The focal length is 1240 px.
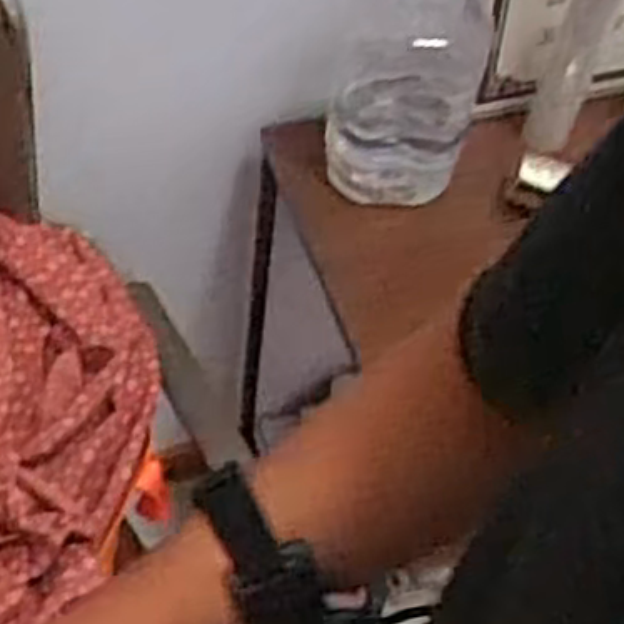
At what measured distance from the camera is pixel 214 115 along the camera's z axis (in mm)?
1168

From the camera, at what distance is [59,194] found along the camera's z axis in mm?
1124

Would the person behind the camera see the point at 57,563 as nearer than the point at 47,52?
Yes

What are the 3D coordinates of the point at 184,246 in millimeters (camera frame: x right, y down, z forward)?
(-128, -66, 1230)

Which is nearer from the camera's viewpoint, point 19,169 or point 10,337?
point 10,337

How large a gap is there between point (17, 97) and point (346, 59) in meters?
0.30

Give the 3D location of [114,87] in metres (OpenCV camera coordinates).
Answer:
(-0.177, -0.201, 1.097)

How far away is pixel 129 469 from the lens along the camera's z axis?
0.94 metres

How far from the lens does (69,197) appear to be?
1.13 meters

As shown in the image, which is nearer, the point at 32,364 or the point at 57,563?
the point at 57,563

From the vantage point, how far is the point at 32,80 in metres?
1.04

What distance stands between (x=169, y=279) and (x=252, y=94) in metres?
0.21

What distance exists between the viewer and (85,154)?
112.2cm

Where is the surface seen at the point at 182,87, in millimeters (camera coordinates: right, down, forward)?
(-119, -206, 1134)

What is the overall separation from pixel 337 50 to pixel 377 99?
0.06 m

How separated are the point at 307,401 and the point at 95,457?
77.7cm

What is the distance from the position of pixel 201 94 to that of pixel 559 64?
1.111 feet

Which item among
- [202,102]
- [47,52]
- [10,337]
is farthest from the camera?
[202,102]

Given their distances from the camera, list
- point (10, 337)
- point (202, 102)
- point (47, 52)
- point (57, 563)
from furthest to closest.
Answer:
1. point (202, 102)
2. point (47, 52)
3. point (10, 337)
4. point (57, 563)

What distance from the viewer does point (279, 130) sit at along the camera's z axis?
1.18m

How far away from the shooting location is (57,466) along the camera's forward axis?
905 mm

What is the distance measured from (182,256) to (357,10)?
0.29 m

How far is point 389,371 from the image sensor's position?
20.09 inches
